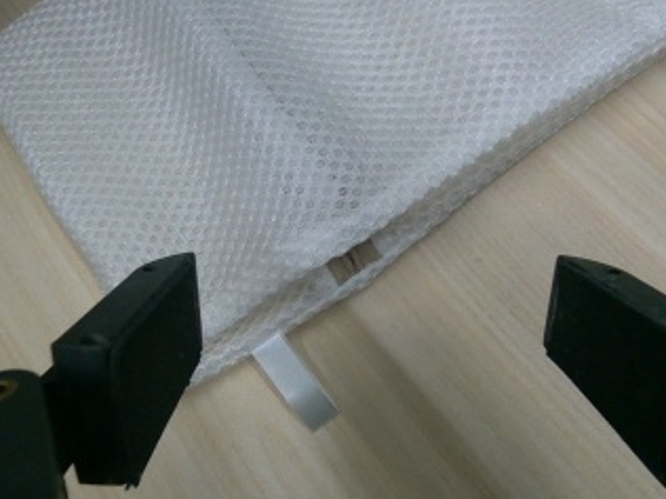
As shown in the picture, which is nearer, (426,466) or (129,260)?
(426,466)

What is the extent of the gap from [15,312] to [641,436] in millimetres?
186

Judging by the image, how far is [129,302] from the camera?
72 mm

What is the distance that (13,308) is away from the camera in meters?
0.163

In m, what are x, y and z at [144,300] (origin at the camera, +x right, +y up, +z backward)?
(-0.030, -0.008, -0.073)

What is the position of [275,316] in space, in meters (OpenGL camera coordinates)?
(-0.018, -0.021, -0.145)

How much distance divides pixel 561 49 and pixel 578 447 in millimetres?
124

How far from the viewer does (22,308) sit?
0.533 ft

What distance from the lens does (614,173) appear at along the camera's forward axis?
14.6 cm

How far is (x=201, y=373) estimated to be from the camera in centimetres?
14.5

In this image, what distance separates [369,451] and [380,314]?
0.041 m

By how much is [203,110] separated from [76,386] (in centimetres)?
12.0

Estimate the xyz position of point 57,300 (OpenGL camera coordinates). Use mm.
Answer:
(-98, -18, -161)

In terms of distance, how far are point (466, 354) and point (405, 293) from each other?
0.086 feet

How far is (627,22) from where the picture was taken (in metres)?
0.150

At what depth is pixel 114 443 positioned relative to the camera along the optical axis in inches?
2.56

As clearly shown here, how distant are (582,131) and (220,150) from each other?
0.398 ft

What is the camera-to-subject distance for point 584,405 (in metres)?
0.132

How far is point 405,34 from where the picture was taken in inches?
6.23
